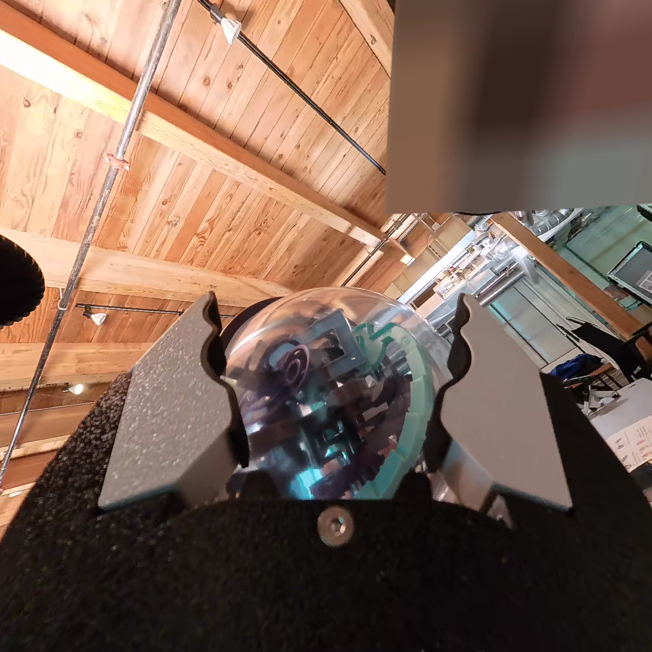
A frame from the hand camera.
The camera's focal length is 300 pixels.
Between the surface at (0, 216) and the surface at (65, 379), the one that lies farther from the camera is the surface at (65, 379).
A string stretched from the surface at (65, 379) to the surface at (301, 196) would measure 9.0 ft.
Measured from the camera, the surface at (16, 202) is 6.6 ft away.
The surface at (292, 52) is at a depth of 6.7 ft.
A string stretched from the surface at (208, 537) to the surface at (0, 216) would measure 9.7 ft.
From the lens, the surface at (301, 196) is about 8.3 ft away.
